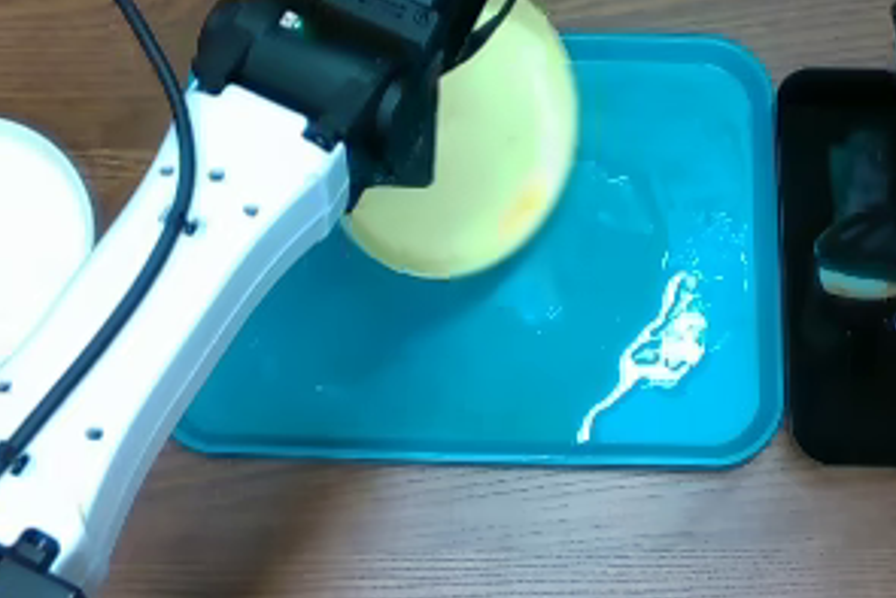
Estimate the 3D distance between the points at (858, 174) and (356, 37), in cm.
33.6
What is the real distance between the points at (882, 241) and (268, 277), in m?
0.371
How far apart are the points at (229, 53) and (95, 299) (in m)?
0.107
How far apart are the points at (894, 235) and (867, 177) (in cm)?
3.4
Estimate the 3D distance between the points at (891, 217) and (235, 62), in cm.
38.3
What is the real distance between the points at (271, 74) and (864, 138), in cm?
36.9
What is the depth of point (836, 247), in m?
0.742
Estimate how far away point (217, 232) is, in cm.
47.4
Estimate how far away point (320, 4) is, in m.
0.532
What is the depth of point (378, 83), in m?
0.509
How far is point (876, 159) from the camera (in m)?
0.746
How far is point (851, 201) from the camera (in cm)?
74.1
